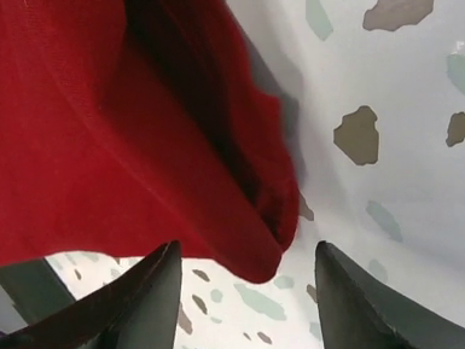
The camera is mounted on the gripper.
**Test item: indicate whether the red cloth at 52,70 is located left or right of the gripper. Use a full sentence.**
To grasp the red cloth at 52,70, the jaws have to slide left.

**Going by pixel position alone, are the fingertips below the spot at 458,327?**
No.

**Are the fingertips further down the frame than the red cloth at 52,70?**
Yes.

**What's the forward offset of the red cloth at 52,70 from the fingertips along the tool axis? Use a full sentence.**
The axial distance from the jaws to the red cloth at 52,70 is 15 mm.

